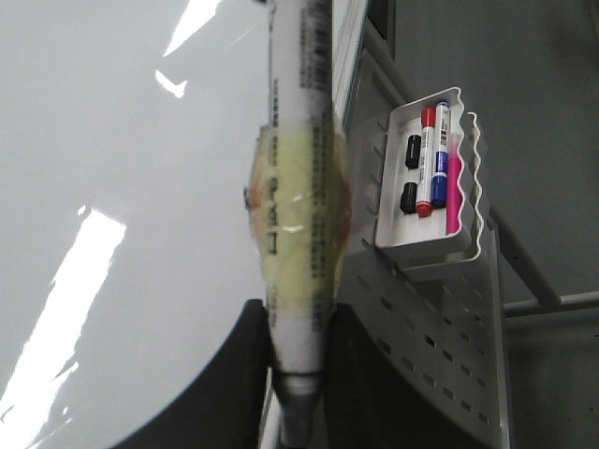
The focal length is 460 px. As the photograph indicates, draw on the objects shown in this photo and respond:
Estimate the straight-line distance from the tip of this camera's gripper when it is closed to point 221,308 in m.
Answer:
0.156

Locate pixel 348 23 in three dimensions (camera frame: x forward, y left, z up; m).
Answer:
(0.428, -0.045, 0.168)

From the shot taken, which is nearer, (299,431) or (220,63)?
(299,431)

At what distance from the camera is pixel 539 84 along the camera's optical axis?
4.871ft

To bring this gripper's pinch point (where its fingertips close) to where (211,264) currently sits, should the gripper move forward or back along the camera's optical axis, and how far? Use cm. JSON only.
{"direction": "forward", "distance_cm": 16.3}

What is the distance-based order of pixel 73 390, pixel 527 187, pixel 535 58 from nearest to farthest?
pixel 73 390 → pixel 527 187 → pixel 535 58

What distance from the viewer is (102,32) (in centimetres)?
39.0

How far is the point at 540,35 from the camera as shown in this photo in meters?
1.611

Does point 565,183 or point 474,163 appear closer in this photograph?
point 474,163

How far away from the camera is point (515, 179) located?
4.291 ft

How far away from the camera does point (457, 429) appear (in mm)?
67

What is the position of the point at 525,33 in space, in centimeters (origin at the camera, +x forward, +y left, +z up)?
(163.7, -79.2, 60.7)

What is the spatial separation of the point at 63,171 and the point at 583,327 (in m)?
1.075

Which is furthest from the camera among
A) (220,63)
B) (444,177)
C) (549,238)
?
(549,238)

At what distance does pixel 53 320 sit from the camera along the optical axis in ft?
0.822

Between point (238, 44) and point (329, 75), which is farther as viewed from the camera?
point (238, 44)

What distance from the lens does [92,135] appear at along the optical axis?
327mm

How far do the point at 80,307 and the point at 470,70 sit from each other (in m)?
1.594

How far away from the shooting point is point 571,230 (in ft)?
3.858

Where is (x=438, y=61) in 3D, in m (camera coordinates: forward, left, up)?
(1.647, -0.491, 0.514)

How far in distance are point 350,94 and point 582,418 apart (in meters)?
0.909

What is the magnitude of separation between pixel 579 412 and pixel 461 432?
3.559ft

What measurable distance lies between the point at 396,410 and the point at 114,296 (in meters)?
0.226

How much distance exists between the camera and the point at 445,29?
68.53 inches

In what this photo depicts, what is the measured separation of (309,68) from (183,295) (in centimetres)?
19.7

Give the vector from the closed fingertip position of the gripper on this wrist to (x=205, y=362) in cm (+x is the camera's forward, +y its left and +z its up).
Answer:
(13.0, 5.0, -5.0)

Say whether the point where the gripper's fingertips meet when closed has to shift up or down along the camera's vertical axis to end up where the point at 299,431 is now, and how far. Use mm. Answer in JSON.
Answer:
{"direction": "down", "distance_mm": 19}
